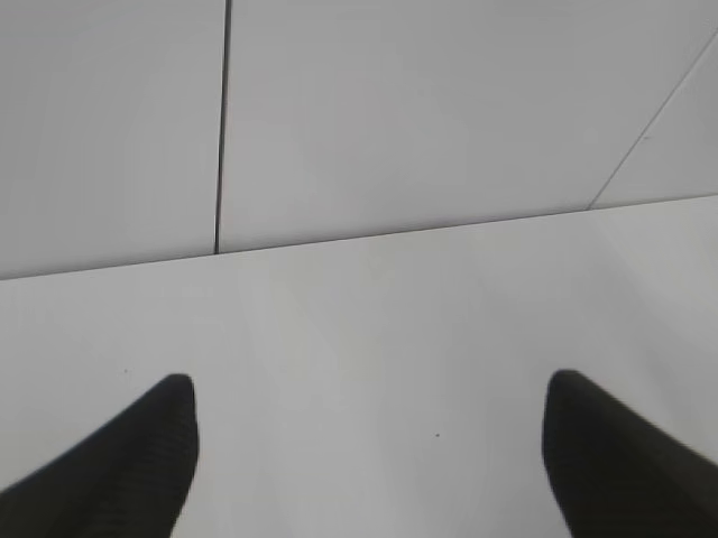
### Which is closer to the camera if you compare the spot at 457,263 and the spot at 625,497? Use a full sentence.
Between the spot at 625,497 and the spot at 457,263, the nearer to the camera turns out to be the spot at 625,497.

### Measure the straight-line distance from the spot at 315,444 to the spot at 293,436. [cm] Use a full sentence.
The segment joining the spot at 315,444 and the spot at 293,436 has a length of 1.6 cm.

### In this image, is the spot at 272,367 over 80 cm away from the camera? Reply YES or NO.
NO

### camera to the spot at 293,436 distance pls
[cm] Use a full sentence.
The spot at 293,436 has a depth from the camera of 36.9 cm.

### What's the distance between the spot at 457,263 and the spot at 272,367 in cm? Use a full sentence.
Going straight from the spot at 457,263 to the spot at 272,367 covers 20.3 cm.

